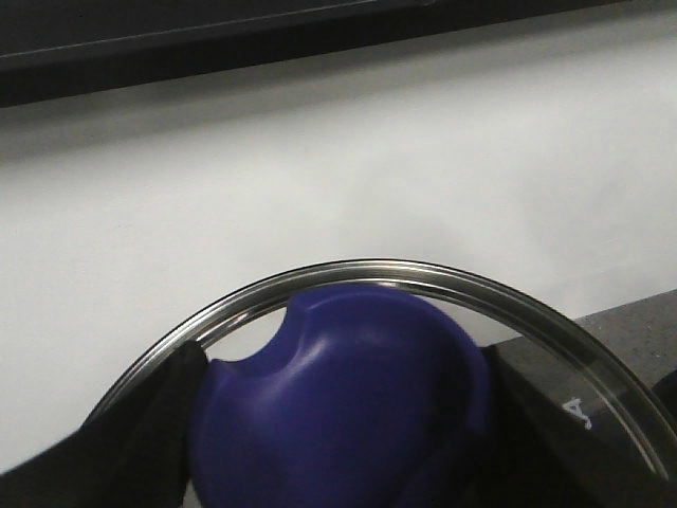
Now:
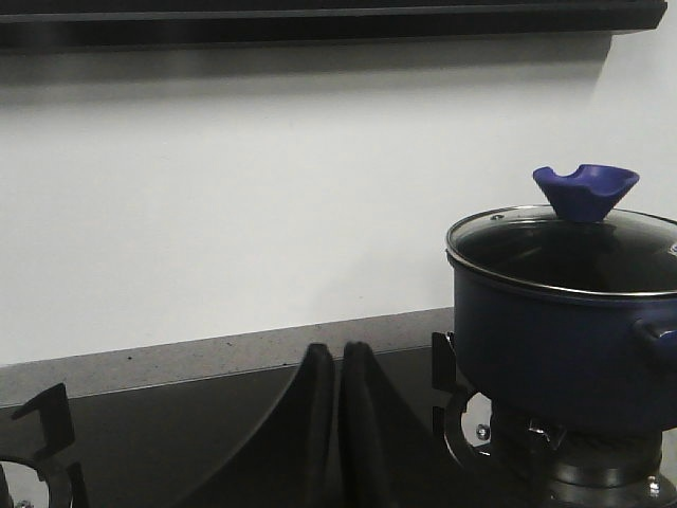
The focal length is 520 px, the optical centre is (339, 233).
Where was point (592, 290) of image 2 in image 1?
out of view
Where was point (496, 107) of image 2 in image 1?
[607, 86]
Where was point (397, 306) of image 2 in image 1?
hidden
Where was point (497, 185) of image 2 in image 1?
[595, 190]
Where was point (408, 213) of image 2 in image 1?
[477, 241]
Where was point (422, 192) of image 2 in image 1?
[497, 213]
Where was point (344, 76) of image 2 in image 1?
[392, 71]
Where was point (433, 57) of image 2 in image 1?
[525, 23]
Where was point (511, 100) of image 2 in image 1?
[629, 73]
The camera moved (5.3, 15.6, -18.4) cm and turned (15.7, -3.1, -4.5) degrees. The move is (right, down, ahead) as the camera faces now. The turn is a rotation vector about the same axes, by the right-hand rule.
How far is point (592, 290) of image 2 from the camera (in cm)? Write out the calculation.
Same point in image 1: out of view, so can't triangulate
Depth ~ 27.1 cm
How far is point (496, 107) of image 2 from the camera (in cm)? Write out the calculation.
Same point in image 1: (607, 86)
Lens distortion: small
Without the rotation = (607, 86) rotated by (-15.7, 3.1, 4.5) degrees = (639, 252)
Shift in y = 252 - 107 = 145 px
Pixels from centre = 252 - 233 = 19 px
Depth = (focal length * move down - pixels from centre * move ahead) / shift = (520 * 15.6 - 19 * (-18.4)) / 145 = (8112 - (-349.6)) / 145 = 8461.6 / 145 = 58.4 cm
